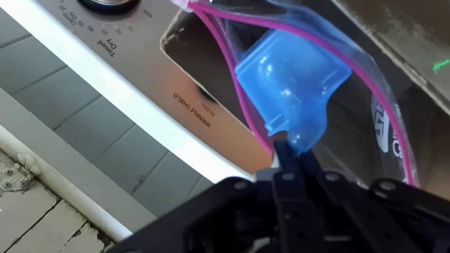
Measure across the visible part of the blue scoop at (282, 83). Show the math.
True size ≈ 4.6 cm
Edge pixels: (242, 60), (326, 109)
Size in the image = √((326 - 242)² + (109 - 60)²) = 97 px
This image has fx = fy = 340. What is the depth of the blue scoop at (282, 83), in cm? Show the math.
Distance from the camera = focal length × true size / size in the image = 340 × 4.6 / 97 = 16.1 cm
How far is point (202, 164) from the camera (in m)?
0.375
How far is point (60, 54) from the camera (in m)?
0.360
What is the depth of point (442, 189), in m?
0.243
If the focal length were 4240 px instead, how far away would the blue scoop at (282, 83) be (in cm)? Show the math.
Distance from the camera = focal length × true size / size in the image = 4240 × 4.6 / 97 = 201.1 cm
